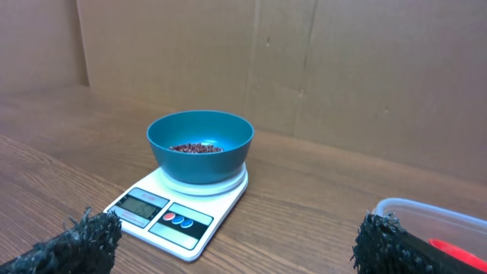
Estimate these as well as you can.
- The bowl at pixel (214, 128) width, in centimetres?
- 13.7 cm.
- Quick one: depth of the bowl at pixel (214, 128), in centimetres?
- 47.4 cm.
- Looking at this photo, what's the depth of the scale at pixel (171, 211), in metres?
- 0.338 m.
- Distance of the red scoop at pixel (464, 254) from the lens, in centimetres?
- 28.2 cm.
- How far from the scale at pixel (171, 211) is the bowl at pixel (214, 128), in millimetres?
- 186 mm.
